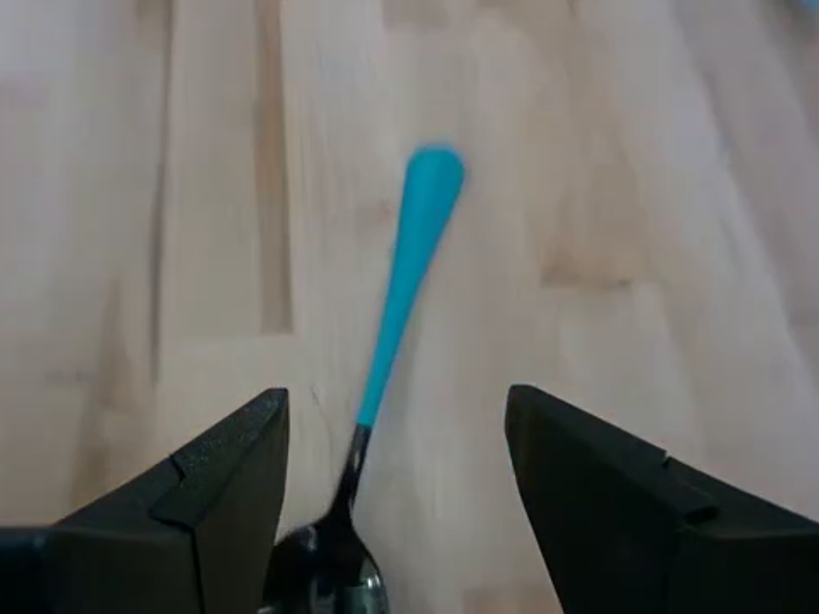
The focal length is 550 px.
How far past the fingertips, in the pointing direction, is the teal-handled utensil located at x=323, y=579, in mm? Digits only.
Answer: 24
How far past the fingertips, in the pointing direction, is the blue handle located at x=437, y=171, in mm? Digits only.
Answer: 118
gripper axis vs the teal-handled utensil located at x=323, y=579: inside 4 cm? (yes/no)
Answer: No
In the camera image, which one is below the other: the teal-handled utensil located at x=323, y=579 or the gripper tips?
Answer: The teal-handled utensil located at x=323, y=579
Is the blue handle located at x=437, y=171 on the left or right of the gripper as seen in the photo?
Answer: right
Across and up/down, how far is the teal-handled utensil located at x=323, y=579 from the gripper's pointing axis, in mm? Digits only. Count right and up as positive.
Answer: [-18, -68]
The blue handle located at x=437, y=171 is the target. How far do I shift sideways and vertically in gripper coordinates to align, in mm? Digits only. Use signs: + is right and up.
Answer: [23, 34]
